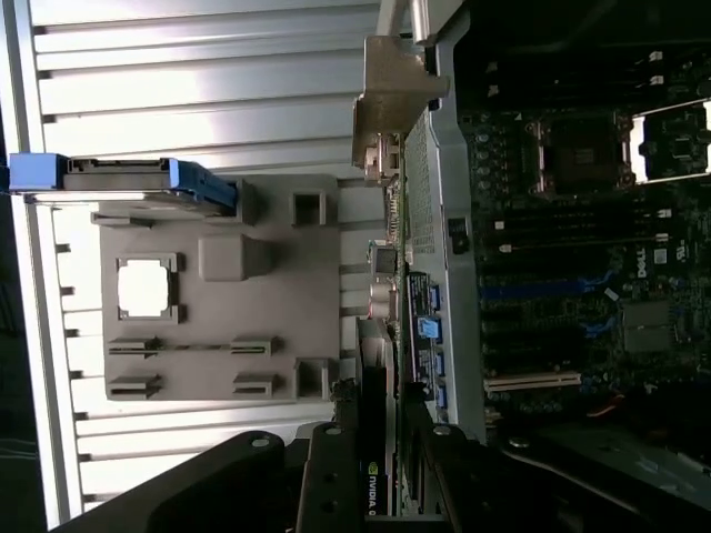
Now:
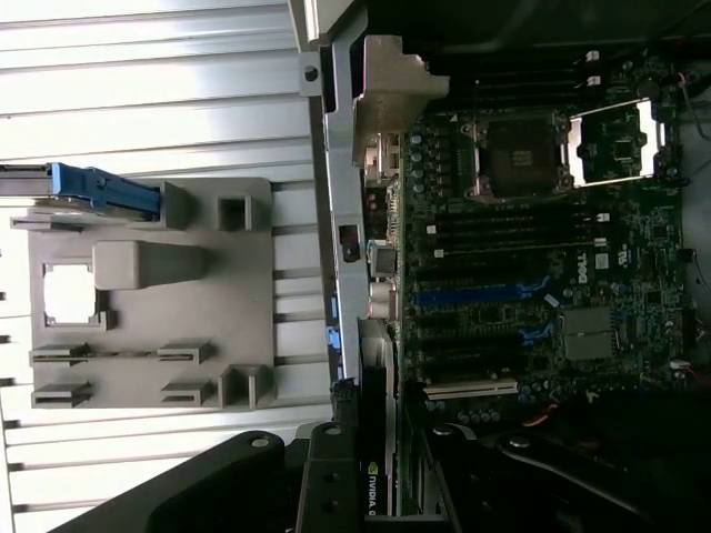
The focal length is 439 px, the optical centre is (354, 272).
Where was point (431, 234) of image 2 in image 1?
[498, 230]
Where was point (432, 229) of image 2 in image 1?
[500, 225]
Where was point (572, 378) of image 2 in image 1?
[631, 370]
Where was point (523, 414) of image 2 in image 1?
[585, 405]
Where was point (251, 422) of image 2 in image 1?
[316, 414]
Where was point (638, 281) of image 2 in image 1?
[695, 276]
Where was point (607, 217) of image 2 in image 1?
[668, 212]
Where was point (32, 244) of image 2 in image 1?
[104, 239]
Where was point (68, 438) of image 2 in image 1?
[136, 429]
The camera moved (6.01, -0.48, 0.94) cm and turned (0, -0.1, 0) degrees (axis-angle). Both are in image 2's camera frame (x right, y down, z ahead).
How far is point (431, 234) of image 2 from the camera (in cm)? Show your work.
Same point in image 1: (498, 230)
Lens distortion: small
With the camera's turn undone = (498, 230) rotated by (0, 0.1, 0) degrees = (499, 230)
Shift in x = 499 - 431 = 68 px
Pixels from centre = 499 - 354 = 145 px
Depth = (focal length * move right - pixels from centre * move ahead) / shift = (439 * 6.01 - 145 * 0.94) / 68 = (2638.39 - 136.3) / 68 = 2502.09 / 68 = 36.8 cm
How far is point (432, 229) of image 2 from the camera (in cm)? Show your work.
Same point in image 1: (500, 225)
Lens distortion: small
With the camera's turn undone = (500, 225) rotated by (0, 0.1, 0) degrees = (501, 225)
Shift in x = 501 - 432 = 69 px
Pixels from centre = 501 - 354 = 147 px
Depth = (focal length * move right - pixels from centre * move ahead) / shift = (439 * 6.01 - 147 * 0.94) / 69 = (2638.39 - 138.18) / 69 = 2500.21 / 69 = 36.2 cm
